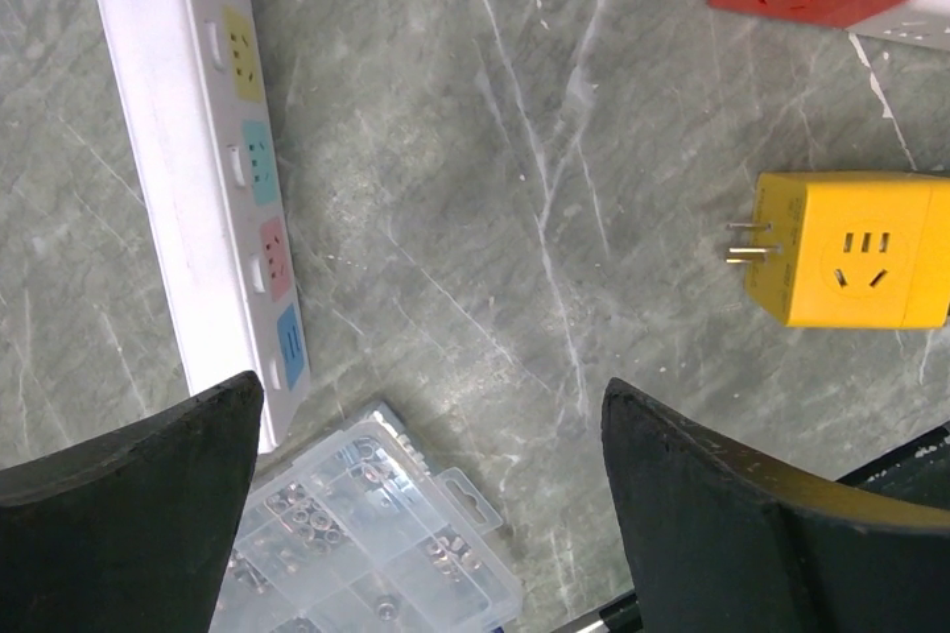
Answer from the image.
| lateral correction for the white socket block at 182,45 | left |
| forward fingertip travel left to the white socket block at 182,45 | 0.105m |
